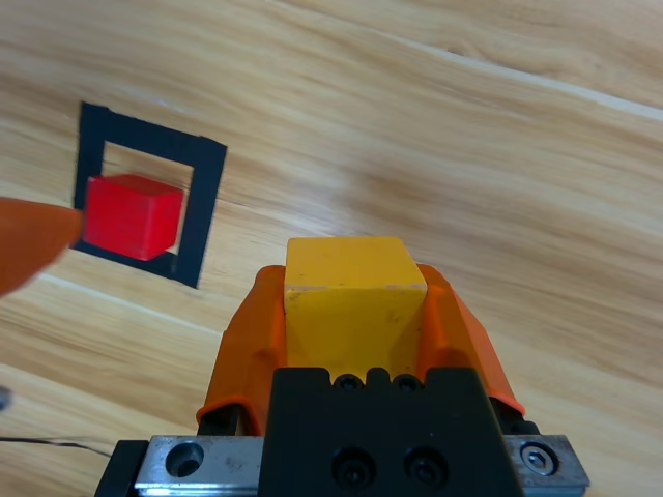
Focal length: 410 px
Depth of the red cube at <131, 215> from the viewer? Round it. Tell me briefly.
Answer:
Estimated at 24 cm.
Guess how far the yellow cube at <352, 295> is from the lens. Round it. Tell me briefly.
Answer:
Estimated at 12 cm.
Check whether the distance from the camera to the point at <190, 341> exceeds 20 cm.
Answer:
yes
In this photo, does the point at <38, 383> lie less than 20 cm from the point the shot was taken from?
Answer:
no
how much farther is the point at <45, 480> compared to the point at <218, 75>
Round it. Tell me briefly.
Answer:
Just about 11 cm.
